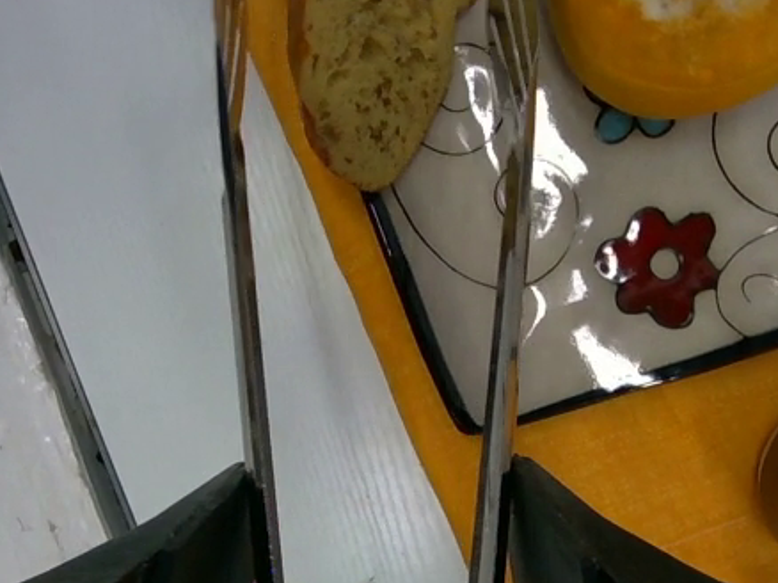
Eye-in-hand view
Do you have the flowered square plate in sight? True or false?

true

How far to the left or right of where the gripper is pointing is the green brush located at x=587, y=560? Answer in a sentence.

I don't see any green brush in this image.

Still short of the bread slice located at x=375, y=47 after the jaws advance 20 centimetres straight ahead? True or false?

false

